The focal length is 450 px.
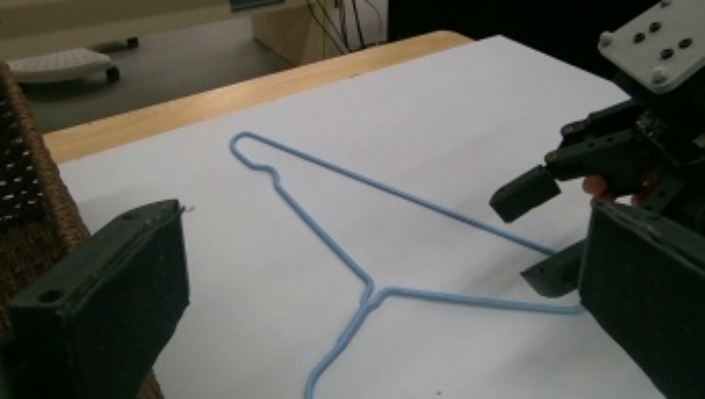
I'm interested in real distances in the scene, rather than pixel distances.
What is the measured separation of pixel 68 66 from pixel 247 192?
1566 millimetres

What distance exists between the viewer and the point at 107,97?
1.58 m

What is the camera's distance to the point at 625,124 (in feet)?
0.86

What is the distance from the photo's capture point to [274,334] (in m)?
0.27

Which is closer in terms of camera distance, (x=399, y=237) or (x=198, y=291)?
(x=198, y=291)

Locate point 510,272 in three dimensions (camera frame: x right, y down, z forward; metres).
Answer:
(0.113, 0.052, 0.322)

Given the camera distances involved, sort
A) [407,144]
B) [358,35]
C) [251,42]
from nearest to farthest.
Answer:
1. [407,144]
2. [358,35]
3. [251,42]

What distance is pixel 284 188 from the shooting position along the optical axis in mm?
377

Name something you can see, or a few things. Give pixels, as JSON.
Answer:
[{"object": "hanger", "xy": [368, 291]}]

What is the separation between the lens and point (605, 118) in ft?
0.87

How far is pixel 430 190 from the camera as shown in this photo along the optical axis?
1.265 ft

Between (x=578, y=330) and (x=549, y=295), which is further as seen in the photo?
(x=578, y=330)

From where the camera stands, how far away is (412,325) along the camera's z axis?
28.3cm

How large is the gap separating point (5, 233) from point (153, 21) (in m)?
1.21

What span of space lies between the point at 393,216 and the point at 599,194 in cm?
14.5

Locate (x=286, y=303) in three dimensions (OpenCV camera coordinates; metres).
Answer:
(-0.043, 0.067, 0.289)

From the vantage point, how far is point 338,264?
31.7 cm
